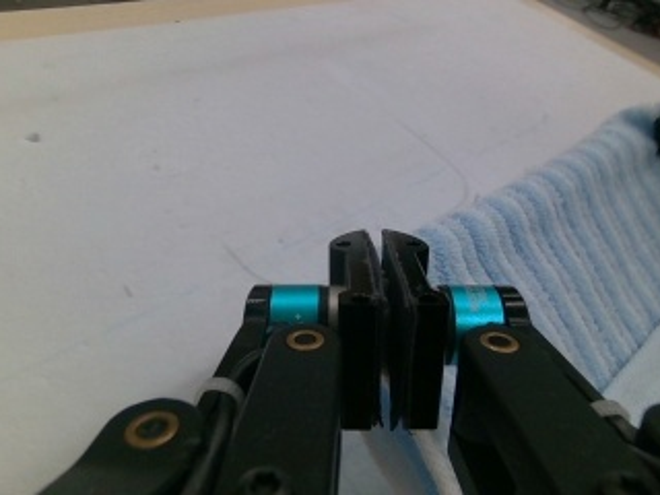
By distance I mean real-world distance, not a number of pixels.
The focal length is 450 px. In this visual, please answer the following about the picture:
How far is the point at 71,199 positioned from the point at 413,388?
0.169 metres

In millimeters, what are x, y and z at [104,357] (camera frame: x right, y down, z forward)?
(-75, 36, 147)

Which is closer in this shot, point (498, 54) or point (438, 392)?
point (438, 392)

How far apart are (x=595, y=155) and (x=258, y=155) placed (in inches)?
6.66

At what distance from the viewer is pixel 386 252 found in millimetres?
100

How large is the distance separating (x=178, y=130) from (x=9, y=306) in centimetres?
11.8

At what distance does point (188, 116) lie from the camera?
0.790 feet

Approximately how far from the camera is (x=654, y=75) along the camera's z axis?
0.450 meters

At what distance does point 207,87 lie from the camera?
26.2 centimetres

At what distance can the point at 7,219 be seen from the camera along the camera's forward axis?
17.3 centimetres

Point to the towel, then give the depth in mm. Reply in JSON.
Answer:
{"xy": [597, 236], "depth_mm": 214}

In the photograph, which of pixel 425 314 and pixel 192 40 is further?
pixel 192 40

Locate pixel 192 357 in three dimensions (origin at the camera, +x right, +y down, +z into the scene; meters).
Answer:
(-0.047, 0.038, 0.153)

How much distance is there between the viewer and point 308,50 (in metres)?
0.321

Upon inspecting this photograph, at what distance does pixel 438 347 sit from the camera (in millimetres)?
79

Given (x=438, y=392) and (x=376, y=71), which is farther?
(x=376, y=71)

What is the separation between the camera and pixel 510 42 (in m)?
0.427

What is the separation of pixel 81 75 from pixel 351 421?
250 mm
